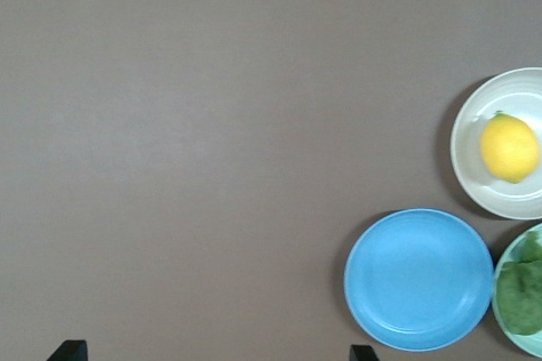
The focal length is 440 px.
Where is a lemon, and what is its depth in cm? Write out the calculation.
Position in the image: (509, 142)
Endpoints: (486, 125), (532, 171)
Apparent size = sqrt((532 - 486)^2 + (171 - 125)^2) = 65 px
True size: about 8.0 cm
Depth = focal length * true size / apparent size = 440 * 8.0 / 65 = 54.2 cm
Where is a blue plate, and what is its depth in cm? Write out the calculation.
Position in the image: (420, 267)
Endpoints: (344, 279), (492, 279)
Apparent size = 492 - 344 = 148 px
True size: about 19.7 cm
Depth = focal length * true size / apparent size = 440 * 19.7 / 148 = 58.6 cm
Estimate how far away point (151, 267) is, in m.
0.65
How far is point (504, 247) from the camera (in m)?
0.61
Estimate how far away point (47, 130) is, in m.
0.64
